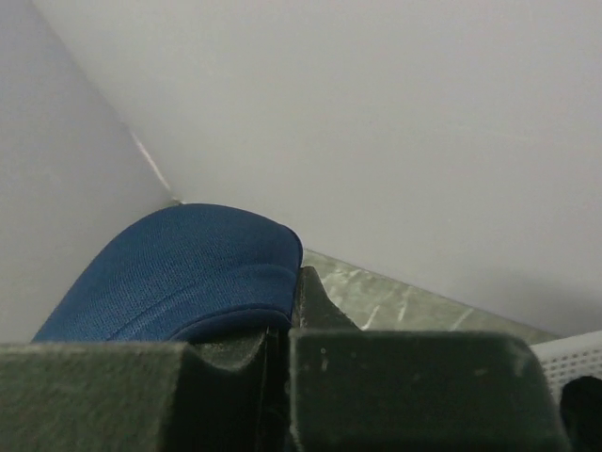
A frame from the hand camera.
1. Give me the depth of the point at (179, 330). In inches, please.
3.9in
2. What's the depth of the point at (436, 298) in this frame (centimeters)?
59.1cm
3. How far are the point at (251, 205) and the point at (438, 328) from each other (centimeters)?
37.1cm
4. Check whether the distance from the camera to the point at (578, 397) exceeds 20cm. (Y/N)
Y
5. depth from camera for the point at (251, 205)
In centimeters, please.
73.0cm
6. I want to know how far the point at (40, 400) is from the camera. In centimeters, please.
3.1cm
